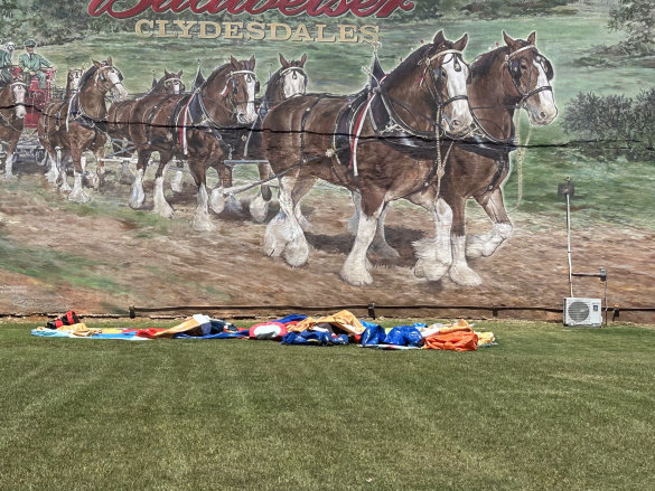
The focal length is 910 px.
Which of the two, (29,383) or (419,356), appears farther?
(419,356)

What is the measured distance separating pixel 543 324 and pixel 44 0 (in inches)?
551

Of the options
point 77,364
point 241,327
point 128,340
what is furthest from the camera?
point 241,327

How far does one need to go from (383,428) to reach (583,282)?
14580 mm

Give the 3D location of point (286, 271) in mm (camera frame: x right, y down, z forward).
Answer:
(-970, 595, 21351)

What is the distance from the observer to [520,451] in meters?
8.08

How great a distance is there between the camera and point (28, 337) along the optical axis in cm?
1736

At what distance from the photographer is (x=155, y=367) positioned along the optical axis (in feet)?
42.1

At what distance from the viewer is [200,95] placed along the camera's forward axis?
70.4ft

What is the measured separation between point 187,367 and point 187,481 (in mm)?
6126

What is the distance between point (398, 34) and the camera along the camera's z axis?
873 inches

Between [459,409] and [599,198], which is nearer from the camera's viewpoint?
[459,409]

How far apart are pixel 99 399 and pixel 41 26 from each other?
13658mm

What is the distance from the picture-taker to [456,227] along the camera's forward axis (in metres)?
21.9

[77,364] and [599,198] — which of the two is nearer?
[77,364]

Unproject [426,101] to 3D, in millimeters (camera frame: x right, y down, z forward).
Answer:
(2355, -3470, 22036)

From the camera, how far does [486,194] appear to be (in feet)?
72.5

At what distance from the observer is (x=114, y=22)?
69.8 feet

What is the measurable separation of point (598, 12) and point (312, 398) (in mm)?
15984

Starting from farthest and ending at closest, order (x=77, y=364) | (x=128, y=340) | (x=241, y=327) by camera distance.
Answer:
(x=241, y=327), (x=128, y=340), (x=77, y=364)

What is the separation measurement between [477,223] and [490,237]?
0.47 metres

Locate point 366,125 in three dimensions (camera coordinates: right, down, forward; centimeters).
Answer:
(93, -285, 2178)

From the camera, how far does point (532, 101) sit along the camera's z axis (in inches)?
883
